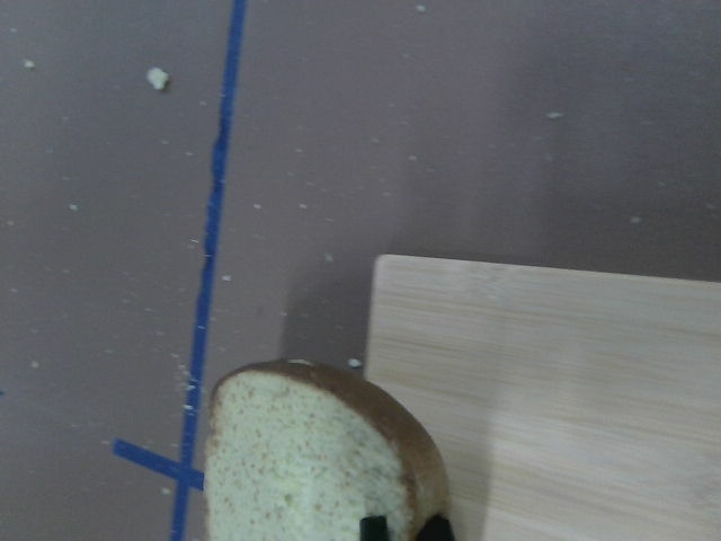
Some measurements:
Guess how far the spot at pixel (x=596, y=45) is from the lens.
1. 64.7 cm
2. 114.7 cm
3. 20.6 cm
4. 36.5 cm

3

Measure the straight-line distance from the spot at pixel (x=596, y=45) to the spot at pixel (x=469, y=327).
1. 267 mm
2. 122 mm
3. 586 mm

2

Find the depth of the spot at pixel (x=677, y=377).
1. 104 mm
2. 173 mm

2

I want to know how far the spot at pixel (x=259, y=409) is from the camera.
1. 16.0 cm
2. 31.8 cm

1

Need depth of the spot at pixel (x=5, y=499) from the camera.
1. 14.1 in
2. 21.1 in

1

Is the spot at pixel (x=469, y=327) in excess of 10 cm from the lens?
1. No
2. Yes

2

